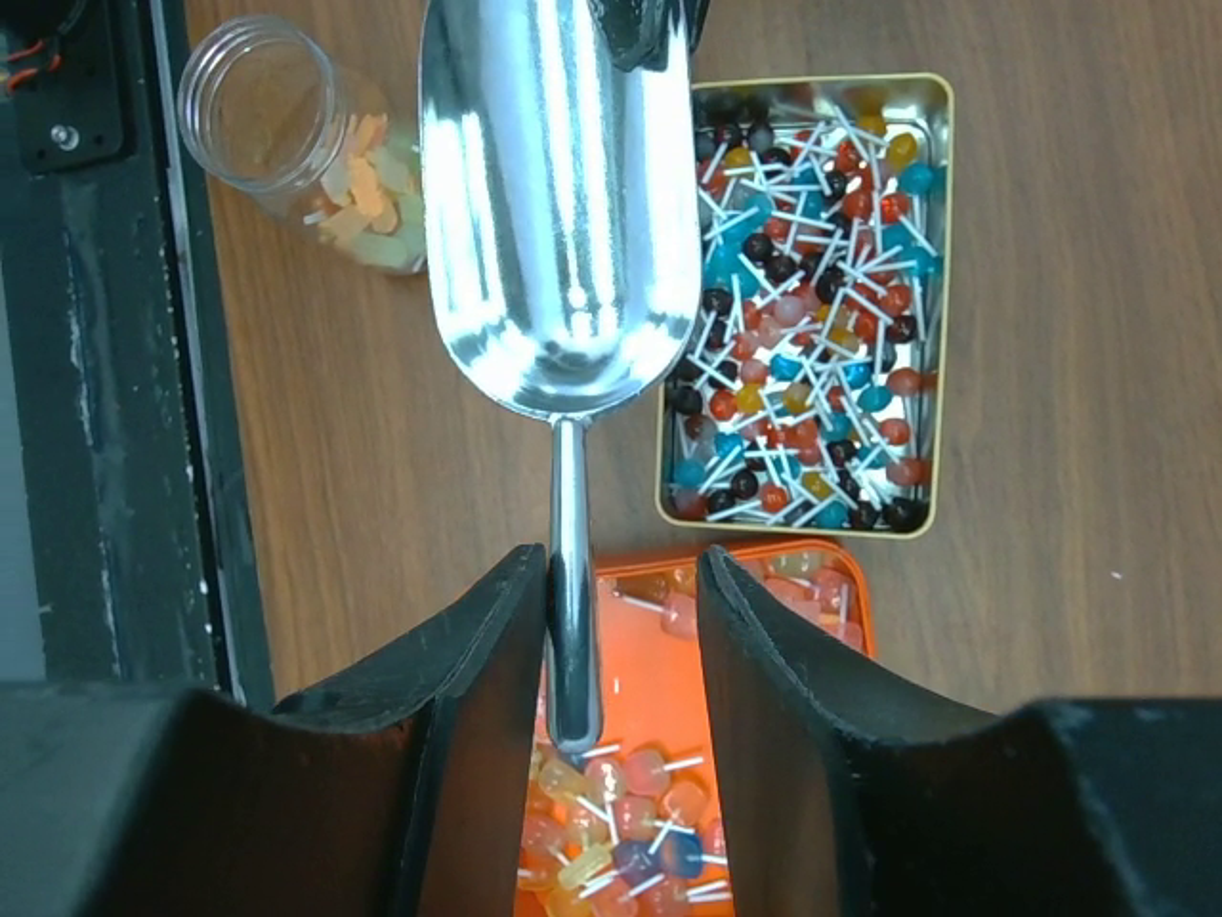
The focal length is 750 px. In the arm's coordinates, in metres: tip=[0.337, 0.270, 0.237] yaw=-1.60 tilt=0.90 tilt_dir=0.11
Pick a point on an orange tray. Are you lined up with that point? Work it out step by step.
Orange tray: pixel (652, 667)
Where the gripper would land, going straight down: (619, 561)
Error right in the picture ~ -0.025 m (measured parallel to the ground, though from here the point appears right of the landing spot)
Error up in the picture ~ -0.078 m
Picture right, in the arm's axes = (cos(yaw), sin(yaw)) = (cos(-1.60), sin(-1.60)) = (-0.029, -1.000)
Picture up, in the arm's axes = (-sin(yaw), cos(yaw)) = (1.000, -0.029)
Move = error right * picture right + error up * picture up = -0.025 * (-0.029, -1.000) + (-0.078) * (1.000, -0.029) = (-0.077, 0.027) m
Goal = tip + move = (0.337, 0.270) + (-0.077, 0.027) = (0.260, 0.297) m
Distance to move = sqrt((-0.077)**2 + 0.027**2) = 0.082 m
Lined up (within 0.02 m)? 0.082 >= 0.02, so no
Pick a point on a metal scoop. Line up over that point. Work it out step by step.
Metal scoop: pixel (562, 224)
Where the gripper would land, going straight down: (619, 561)
Error right in the picture ~ -0.009 m
Error up in the picture ~ 0.064 m
Picture right, in the arm's axes = (cos(yaw), sin(yaw)) = (cos(-1.60), sin(-1.60)) = (-0.029, -1.000)
Picture up, in the arm's axes = (-sin(yaw), cos(yaw)) = (1.000, -0.029)
Move = error right * picture right + error up * picture up = -0.009 * (-0.029, -1.000) + 0.064 * (1.000, -0.029) = (0.064, 0.007) m
Goal = tip + move = (0.337, 0.270) + (0.064, 0.007) = (0.401, 0.277) m
Distance to move = sqrt(0.064**2 + 0.007**2) = 0.064 m
Lined up before the move (within 0.02 m)? 0.064 >= 0.02, so no
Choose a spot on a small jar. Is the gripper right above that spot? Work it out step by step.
Small jar: pixel (287, 125)
Where the gripper would land, going straight down: (619, 561)
Error right in the picture ~ -0.156 m
Error up in the picture ~ 0.156 m
Picture right, in the arm's axes = (cos(yaw), sin(yaw)) = (cos(-1.60), sin(-1.60)) = (-0.029, -1.000)
Picture up, in the arm's axes = (-sin(yaw), cos(yaw)) = (1.000, -0.029)
Move = error right * picture right + error up * picture up = -0.156 * (-0.029, -1.000) + 0.156 * (1.000, -0.029) = (0.161, 0.151) m
Goal = tip + move = (0.337, 0.270) + (0.161, 0.151) = (0.498, 0.421) m
Distance to move = sqrt(0.161**2 + 0.151**2) = 0.221 m
Lined up (within 0.02 m)? 0.221 >= 0.02, so no
